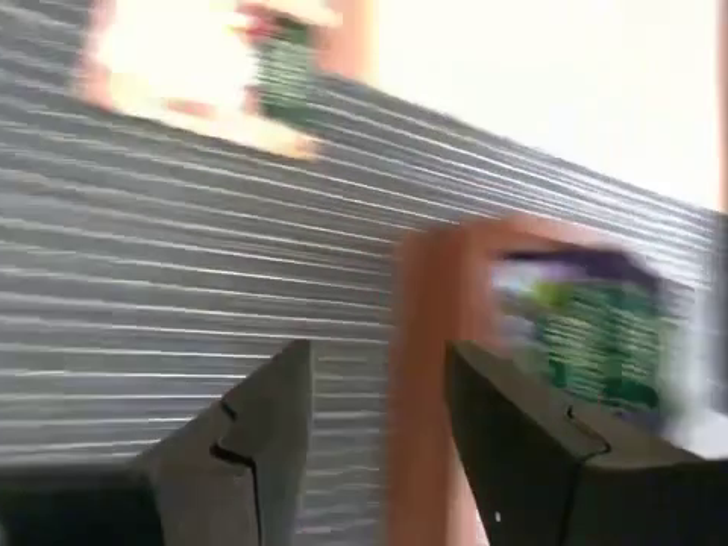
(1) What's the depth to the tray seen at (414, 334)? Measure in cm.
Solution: 19.0cm
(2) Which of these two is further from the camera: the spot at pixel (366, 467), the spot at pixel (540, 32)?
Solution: The spot at pixel (540, 32)
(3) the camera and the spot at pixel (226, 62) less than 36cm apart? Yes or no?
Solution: Yes
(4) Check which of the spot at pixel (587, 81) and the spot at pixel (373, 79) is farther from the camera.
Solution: The spot at pixel (587, 81)
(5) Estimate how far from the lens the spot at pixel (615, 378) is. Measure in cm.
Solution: 18.5cm
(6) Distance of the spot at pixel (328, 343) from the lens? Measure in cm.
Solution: 19.8cm
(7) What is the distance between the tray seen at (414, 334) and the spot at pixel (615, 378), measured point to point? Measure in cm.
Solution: 7.5cm
